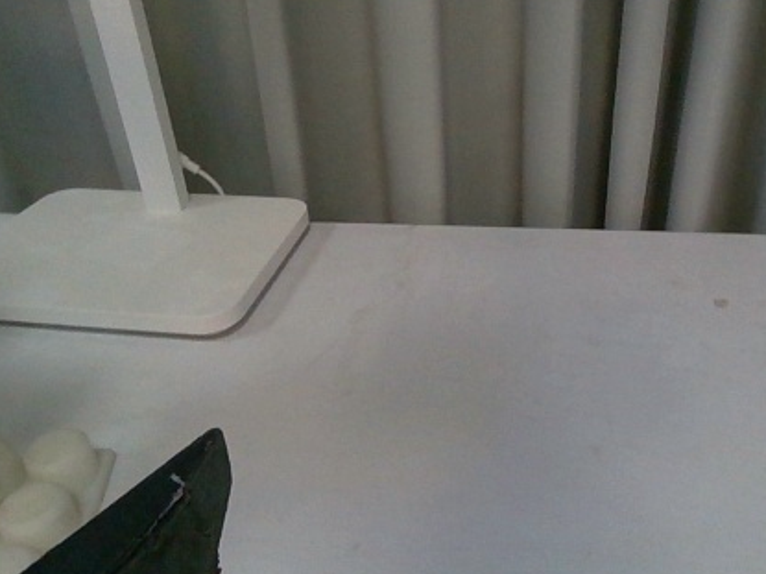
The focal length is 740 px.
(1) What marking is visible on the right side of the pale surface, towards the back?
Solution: A small brownish spot
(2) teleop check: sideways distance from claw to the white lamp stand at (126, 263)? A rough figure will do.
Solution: Left: 22 cm
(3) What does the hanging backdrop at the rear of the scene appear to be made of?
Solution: It appears to be made of fabric.
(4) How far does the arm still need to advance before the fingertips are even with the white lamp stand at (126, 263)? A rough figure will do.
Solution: 33 cm
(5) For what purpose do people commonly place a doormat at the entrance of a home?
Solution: People commonly place a doormat there so that dirt and moisture can be wiped from shoes before entering.
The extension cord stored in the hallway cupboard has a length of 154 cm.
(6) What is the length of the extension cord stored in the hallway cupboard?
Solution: 154 cm
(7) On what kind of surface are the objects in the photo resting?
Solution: They are resting on a flat, pale surface that resembles a tabletop.
